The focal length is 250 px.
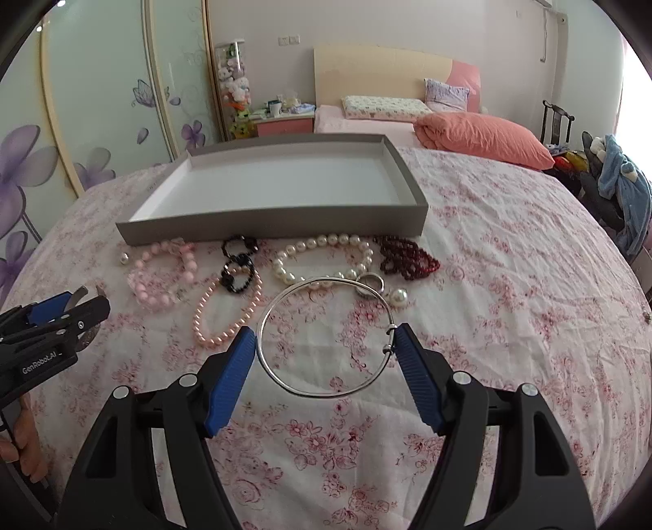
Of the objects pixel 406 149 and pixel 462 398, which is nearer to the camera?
pixel 462 398

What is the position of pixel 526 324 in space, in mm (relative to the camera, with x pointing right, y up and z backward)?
(162, -48, -151)

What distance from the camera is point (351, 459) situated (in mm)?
105

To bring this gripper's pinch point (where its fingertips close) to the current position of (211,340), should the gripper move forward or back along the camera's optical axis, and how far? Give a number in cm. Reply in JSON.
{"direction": "forward", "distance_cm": 2.7}

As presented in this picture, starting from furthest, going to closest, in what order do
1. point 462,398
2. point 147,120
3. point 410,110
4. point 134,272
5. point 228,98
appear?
1. point 228,98
2. point 410,110
3. point 147,120
4. point 134,272
5. point 462,398

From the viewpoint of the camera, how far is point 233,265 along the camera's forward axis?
208 millimetres

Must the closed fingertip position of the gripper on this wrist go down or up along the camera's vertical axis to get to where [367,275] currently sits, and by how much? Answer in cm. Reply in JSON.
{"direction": "up", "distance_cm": 2.8}

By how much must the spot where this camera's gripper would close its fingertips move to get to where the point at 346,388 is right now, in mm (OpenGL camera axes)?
(11, -36, -6)

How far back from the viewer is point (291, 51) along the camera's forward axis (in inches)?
60.02

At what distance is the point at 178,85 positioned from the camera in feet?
3.86

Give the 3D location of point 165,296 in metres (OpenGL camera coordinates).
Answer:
(-0.129, -0.025, -0.172)

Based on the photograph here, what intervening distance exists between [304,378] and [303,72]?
2302 millimetres

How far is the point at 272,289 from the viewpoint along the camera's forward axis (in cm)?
18.8

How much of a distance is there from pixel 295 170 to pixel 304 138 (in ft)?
0.24

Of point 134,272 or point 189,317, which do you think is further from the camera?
point 134,272

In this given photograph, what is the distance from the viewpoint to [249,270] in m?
0.20

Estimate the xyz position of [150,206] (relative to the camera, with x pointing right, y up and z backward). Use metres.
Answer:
(-0.238, 0.079, -0.275)

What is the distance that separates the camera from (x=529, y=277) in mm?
184

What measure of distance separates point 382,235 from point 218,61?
2246 millimetres

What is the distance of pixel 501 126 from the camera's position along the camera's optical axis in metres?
0.90

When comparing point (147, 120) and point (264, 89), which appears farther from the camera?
point (264, 89)

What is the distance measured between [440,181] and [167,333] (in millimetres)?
356

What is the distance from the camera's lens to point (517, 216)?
0.25 metres

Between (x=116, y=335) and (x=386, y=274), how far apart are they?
237 mm

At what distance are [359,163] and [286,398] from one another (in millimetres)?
308

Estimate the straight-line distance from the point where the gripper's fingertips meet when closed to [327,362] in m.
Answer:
0.03

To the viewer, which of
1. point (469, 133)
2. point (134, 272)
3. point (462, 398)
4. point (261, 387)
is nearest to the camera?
point (462, 398)
